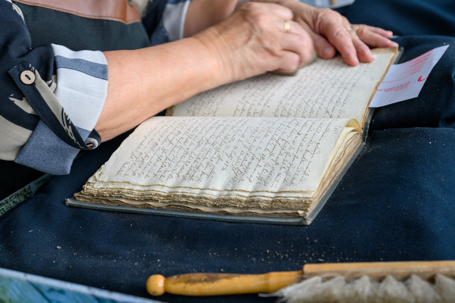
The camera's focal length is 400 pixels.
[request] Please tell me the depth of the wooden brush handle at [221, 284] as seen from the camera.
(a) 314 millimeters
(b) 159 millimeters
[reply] a
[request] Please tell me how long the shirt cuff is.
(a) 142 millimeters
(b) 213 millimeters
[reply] a
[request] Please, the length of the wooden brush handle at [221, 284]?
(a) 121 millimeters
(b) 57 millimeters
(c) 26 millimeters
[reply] a
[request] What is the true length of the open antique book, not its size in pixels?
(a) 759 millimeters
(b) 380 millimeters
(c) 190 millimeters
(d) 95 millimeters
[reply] b
